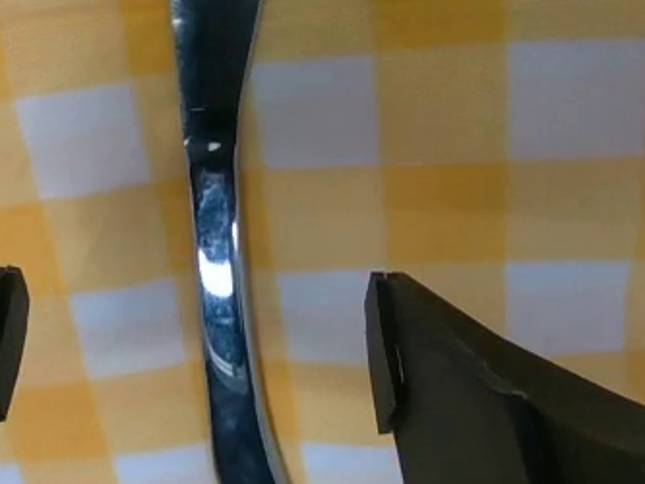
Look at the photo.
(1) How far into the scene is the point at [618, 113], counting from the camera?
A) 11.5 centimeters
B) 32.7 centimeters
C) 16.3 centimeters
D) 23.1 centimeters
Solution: C)
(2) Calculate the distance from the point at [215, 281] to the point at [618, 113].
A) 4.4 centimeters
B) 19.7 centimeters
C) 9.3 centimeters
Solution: C)
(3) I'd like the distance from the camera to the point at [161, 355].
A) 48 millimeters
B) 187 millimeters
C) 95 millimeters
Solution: B)
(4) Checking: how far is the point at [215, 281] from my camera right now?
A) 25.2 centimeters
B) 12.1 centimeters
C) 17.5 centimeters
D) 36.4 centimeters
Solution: C)
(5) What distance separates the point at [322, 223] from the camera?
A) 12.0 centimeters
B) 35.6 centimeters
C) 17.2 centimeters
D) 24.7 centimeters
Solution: C)
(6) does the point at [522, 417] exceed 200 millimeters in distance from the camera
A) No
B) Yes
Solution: A)
